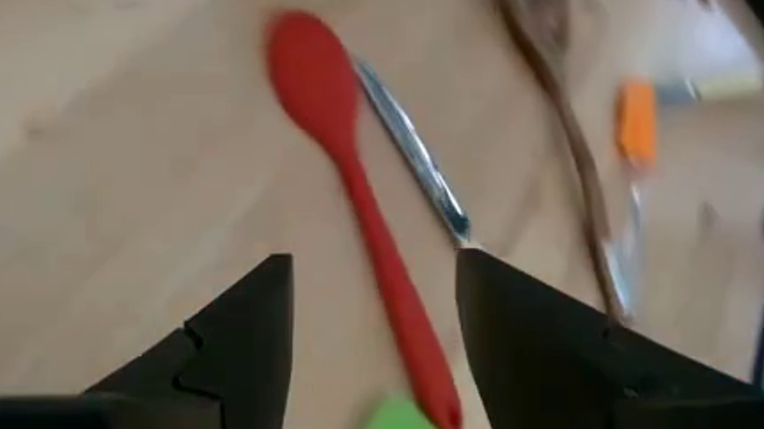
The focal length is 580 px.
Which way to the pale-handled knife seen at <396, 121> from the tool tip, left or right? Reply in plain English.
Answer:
To center on the pale-handled knife seen at <396, 121>, the arm must translate right.
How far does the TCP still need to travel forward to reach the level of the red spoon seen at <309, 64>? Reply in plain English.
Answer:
The along-axis distance from the fingertips to the red spoon seen at <309, 64> works out to 15.5 centimetres.
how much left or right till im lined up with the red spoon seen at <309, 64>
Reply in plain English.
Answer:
The left/right displacement of the red spoon seen at <309, 64> relative to the tool tip is 1.4 centimetres to the left.
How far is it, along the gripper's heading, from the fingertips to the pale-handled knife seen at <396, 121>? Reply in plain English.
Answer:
Along the tool axis, the pale-handled knife seen at <396, 121> sits beyond the tool tip by 16.7 centimetres.
